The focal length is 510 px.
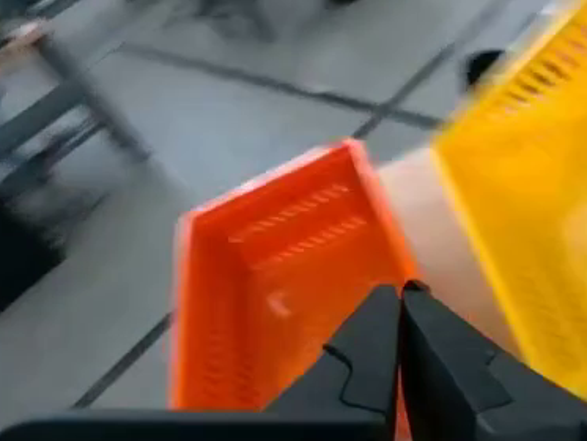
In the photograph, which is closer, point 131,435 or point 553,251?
point 131,435

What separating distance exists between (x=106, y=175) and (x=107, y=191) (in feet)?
0.491

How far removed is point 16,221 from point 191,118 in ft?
3.380

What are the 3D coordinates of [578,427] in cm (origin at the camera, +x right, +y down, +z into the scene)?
(2.1, 1.6, 3.6)

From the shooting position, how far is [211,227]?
30.5 cm

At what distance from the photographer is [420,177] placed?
0.343 metres

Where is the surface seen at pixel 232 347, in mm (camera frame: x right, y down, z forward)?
(-32, 67, 276)

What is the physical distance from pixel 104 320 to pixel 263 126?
1153 mm

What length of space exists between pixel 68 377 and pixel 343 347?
85.70 inches

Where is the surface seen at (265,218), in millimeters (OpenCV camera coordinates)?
(-16, -1, 306)

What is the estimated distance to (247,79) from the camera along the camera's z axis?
306.3 cm

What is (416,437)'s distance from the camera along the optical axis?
0.082 meters

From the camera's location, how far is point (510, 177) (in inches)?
10.54

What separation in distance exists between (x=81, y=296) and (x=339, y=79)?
1.562 m

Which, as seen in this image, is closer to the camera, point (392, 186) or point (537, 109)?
point (537, 109)

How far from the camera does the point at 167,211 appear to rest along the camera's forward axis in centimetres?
247.6

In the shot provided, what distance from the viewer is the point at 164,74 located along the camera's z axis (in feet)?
12.026

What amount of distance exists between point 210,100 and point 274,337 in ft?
9.678

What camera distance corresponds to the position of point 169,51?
392.6cm

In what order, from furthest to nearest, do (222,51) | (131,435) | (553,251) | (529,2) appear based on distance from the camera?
(222,51), (529,2), (553,251), (131,435)

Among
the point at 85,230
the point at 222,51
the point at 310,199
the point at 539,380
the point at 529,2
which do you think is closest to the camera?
the point at 539,380

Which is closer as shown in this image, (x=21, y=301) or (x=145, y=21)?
(x=21, y=301)

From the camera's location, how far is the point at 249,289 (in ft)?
1.030
